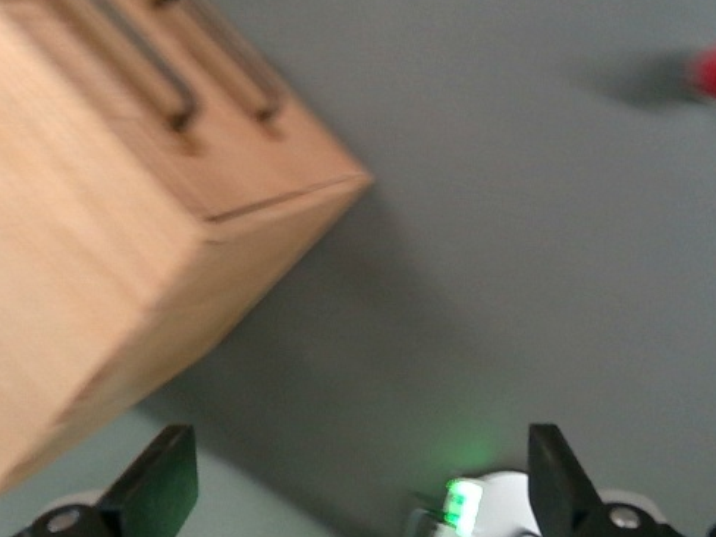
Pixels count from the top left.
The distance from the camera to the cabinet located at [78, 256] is 40.4 cm.
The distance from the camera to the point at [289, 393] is 81.9 cm.
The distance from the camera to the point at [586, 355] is 65.8 cm.
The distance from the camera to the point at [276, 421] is 84.2 cm.
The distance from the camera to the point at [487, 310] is 68.3 cm.
